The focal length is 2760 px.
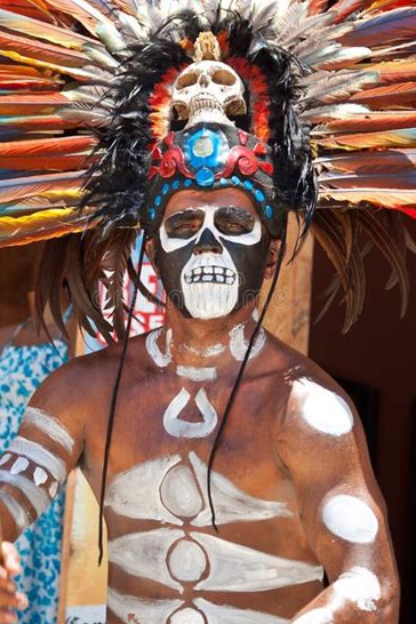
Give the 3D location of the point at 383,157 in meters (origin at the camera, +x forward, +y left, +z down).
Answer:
(5.22, -0.33, -0.29)

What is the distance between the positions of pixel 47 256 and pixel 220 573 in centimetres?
98

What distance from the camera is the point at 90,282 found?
18.8ft

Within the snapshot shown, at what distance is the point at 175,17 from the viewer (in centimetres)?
532

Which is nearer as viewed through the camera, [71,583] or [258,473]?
[258,473]

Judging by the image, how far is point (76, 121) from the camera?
5.41 m

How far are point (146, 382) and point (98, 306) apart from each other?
0.48 metres

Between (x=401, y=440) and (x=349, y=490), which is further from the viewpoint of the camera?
(x=401, y=440)

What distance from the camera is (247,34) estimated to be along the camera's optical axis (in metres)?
5.28

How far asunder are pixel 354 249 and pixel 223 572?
2.82ft

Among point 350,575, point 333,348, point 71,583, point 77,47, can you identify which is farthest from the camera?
point 333,348

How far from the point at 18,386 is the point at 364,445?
3.33m

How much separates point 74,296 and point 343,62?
0.81 meters

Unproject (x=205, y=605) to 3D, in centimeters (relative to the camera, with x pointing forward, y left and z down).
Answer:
(506, 1, 54)

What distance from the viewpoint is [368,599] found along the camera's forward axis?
4576mm

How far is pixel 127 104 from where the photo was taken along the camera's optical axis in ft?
17.3

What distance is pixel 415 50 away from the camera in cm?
541

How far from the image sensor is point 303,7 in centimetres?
530

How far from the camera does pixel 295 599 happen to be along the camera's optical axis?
5.08m

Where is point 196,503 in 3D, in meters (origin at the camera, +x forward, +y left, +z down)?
(5.06, 0.02, 0.35)

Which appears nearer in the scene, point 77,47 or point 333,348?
point 77,47

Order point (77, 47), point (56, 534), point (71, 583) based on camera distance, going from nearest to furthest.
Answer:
point (77, 47), point (71, 583), point (56, 534)

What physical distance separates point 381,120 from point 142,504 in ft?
2.78
